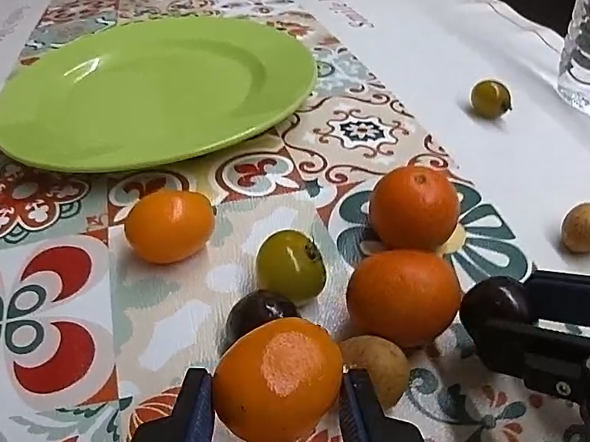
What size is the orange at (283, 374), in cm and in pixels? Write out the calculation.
Physical size: about 3.4 cm
Opposite edges: (232, 430), (325, 329)
Size in the image = sqrt((325 - 232)^2 + (430 - 329)^2) = 137 px
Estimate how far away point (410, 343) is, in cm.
15.8
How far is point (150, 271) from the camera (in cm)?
19.7
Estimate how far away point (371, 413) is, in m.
0.102
